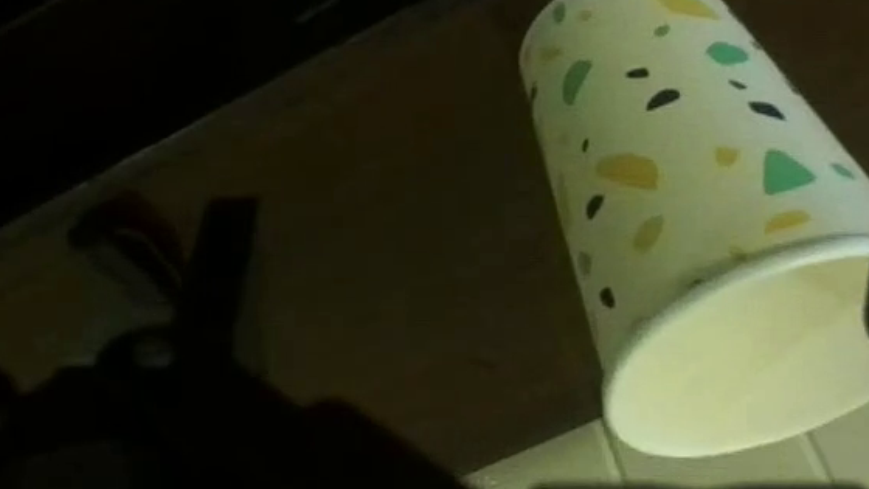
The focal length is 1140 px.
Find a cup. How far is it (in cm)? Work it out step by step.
Pixel: (717, 202)
Opposite edges: (564, 235), (856, 164)
Apparent size = sqrt((856 - 564)^2 + (235 - 164)^2) = 301 px
Physical size ≈ 6.8 cm
Distance from the camera = focal length * physical size / apparent size = 1140 * 6.8 / 301 = 25.8 cm
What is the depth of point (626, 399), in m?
0.26
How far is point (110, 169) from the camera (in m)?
0.34
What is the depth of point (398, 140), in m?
0.35
